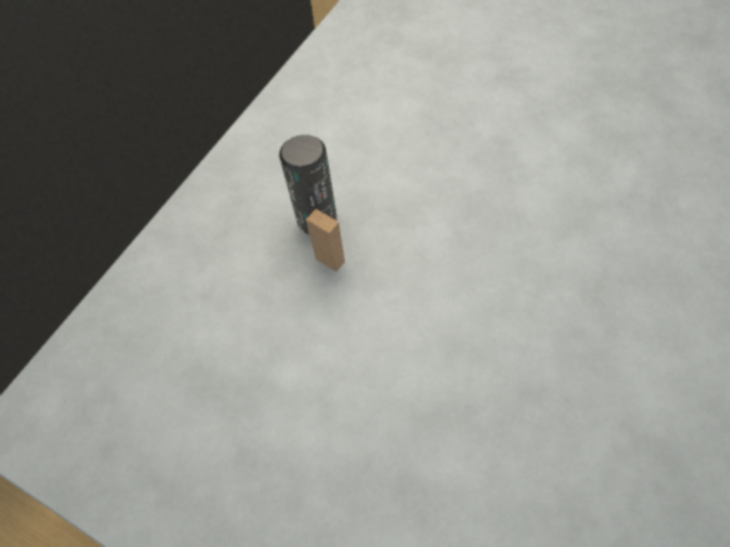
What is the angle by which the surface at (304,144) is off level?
Approx. 0°
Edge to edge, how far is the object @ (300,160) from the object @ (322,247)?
Approx. 20 mm
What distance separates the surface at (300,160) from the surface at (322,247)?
Approx. 106 mm
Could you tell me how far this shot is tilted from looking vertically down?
Approx. 30°
